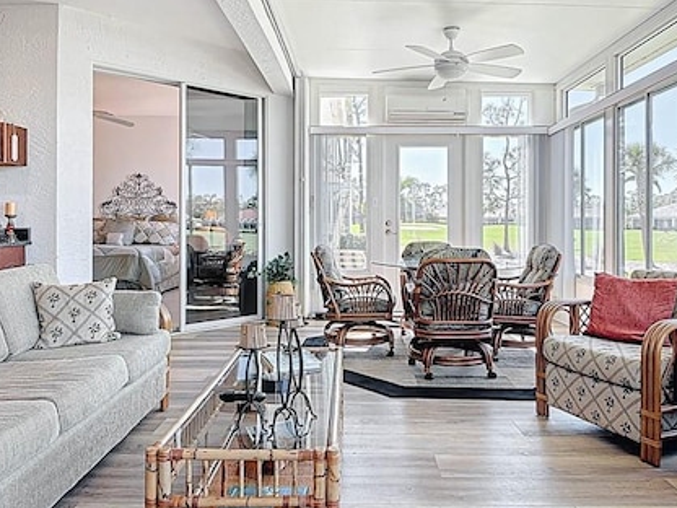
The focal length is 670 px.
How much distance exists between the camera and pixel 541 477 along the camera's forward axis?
297cm

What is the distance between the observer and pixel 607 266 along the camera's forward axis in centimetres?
659

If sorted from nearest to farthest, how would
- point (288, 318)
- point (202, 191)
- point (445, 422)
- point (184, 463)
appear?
point (184, 463), point (288, 318), point (445, 422), point (202, 191)

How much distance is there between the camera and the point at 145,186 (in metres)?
10.4

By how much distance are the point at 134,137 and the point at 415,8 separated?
6.42m

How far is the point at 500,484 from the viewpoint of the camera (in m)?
2.89

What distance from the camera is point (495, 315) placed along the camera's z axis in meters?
5.50

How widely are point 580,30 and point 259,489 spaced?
201 inches

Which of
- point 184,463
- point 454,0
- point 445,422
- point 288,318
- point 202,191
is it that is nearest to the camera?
point 184,463

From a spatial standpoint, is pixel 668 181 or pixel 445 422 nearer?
pixel 445 422

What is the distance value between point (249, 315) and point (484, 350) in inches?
126

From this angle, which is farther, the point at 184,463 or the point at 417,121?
the point at 417,121

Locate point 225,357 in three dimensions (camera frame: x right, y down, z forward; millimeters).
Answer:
(-909, 824, 5491)

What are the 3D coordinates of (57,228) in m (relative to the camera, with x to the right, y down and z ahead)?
(-2.22, -0.21, 5.35)

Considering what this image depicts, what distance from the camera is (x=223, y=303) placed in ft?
23.4

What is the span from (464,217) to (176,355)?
4.04 metres

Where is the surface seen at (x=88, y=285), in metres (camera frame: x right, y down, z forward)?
(-1.40, 0.17, 3.80)

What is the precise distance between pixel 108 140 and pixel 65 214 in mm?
5394

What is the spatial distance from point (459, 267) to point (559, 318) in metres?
3.01

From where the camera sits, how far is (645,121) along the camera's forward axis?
5.69 meters

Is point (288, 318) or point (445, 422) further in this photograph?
point (445, 422)

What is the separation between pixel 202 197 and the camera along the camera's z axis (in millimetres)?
6872

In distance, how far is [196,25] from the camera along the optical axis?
227 inches
